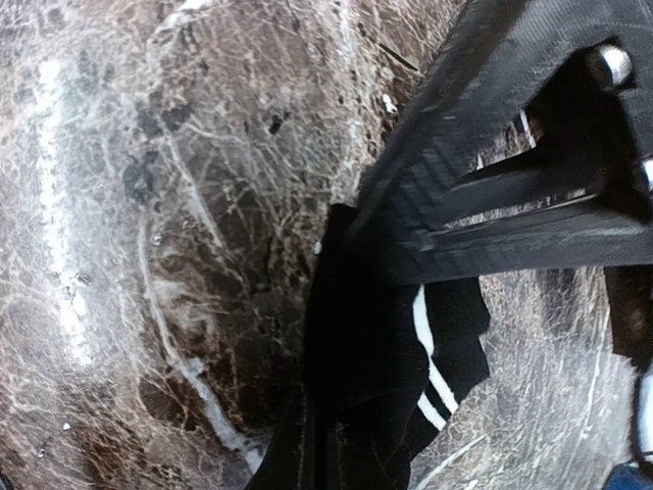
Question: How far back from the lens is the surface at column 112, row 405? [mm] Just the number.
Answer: 73

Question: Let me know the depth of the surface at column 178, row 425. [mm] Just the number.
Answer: 80

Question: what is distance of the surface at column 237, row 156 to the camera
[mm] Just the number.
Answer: 85

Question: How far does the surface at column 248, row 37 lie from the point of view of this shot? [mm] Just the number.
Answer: 85

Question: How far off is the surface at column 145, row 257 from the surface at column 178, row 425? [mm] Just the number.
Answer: 45

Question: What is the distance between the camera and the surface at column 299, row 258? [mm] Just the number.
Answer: 94

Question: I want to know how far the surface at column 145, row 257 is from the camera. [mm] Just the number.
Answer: 76

